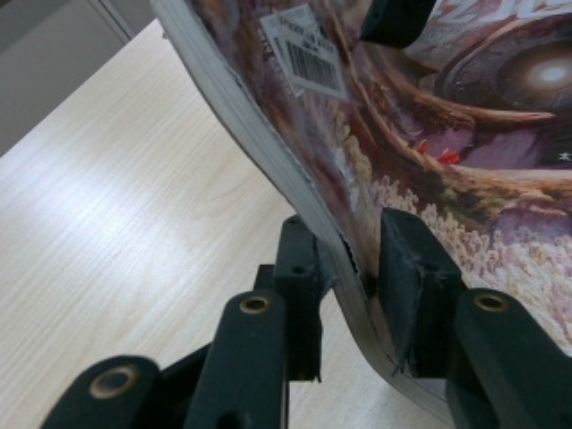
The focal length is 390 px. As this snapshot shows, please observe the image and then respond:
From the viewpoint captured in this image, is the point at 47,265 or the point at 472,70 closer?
the point at 472,70

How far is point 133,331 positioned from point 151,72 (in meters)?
0.289

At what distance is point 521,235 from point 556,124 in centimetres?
6.5

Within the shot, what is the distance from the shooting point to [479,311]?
6.3 cm

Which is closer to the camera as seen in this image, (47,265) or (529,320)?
(529,320)

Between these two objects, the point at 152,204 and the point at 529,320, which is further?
the point at 152,204

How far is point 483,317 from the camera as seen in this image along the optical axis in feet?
0.201

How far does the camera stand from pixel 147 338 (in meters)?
0.197

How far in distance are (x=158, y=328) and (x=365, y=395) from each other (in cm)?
11.1

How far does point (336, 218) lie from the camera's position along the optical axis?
0.281 ft

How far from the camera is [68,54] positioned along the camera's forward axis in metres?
1.301

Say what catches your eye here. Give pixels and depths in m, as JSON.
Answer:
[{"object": "magazine", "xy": [492, 161], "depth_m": 0.151}]

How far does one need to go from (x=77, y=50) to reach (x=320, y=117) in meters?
1.479

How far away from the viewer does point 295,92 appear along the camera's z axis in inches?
3.63

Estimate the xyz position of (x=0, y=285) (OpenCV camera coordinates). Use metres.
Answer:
(-0.200, 0.050, 0.289)

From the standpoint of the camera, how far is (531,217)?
4.82 inches

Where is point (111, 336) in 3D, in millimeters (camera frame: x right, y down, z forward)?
(-90, 64, 209)

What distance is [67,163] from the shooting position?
36.3cm
